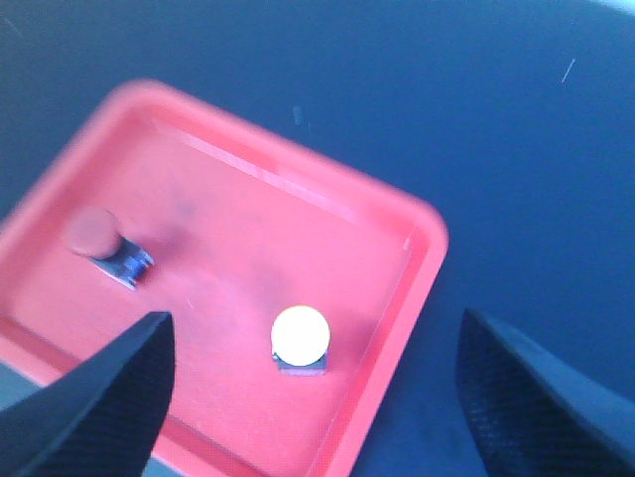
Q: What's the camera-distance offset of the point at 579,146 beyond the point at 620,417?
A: About 0.430 meters.
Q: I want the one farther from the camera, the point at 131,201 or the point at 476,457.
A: The point at 131,201.
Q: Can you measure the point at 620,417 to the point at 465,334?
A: About 0.043 meters.
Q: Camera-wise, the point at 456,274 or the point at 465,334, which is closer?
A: The point at 465,334.
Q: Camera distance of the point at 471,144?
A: About 0.503 meters.
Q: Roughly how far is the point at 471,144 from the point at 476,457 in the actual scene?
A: About 0.290 meters.
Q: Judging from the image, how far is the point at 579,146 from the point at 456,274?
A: About 0.199 meters.
